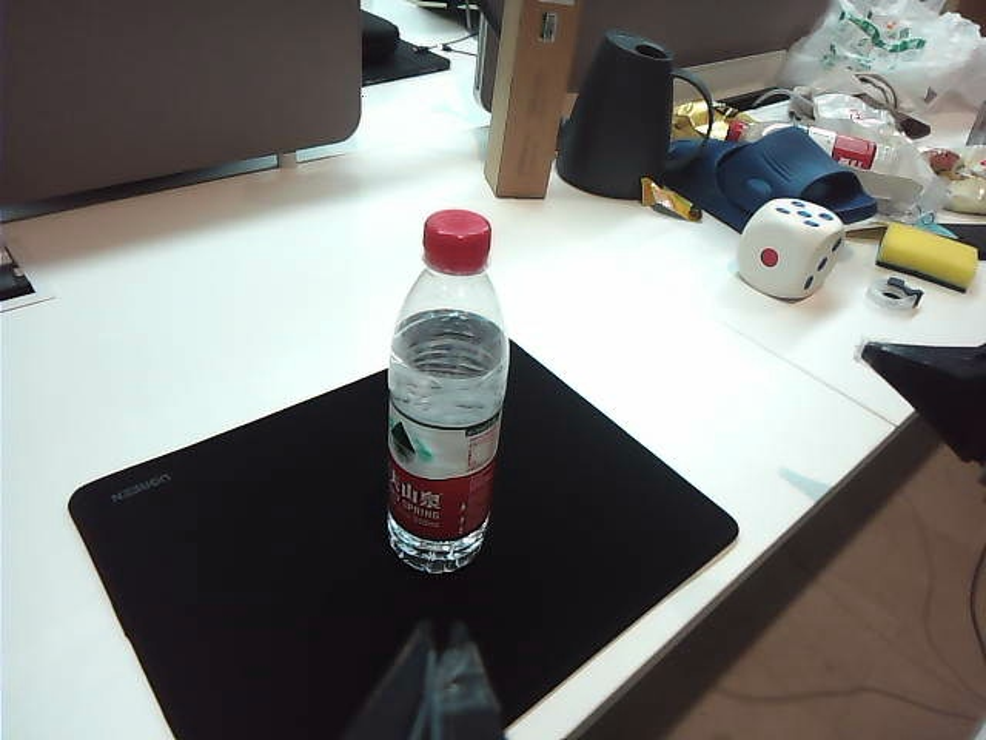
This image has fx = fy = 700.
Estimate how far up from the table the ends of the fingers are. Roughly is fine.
29 centimeters

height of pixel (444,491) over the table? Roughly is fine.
8 centimeters

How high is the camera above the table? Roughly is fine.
38 centimeters

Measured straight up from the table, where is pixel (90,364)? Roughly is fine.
0 centimeters

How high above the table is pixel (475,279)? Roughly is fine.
20 centimeters

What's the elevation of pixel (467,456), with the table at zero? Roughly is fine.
10 centimeters

